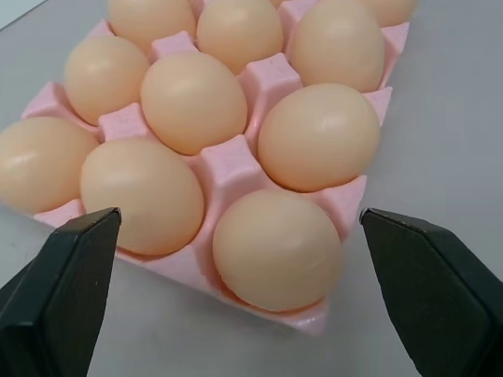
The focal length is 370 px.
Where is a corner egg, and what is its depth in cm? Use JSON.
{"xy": [276, 247], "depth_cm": 10.1}
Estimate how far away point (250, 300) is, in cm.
10.7
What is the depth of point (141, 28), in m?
0.164
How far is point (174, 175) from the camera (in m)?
0.119
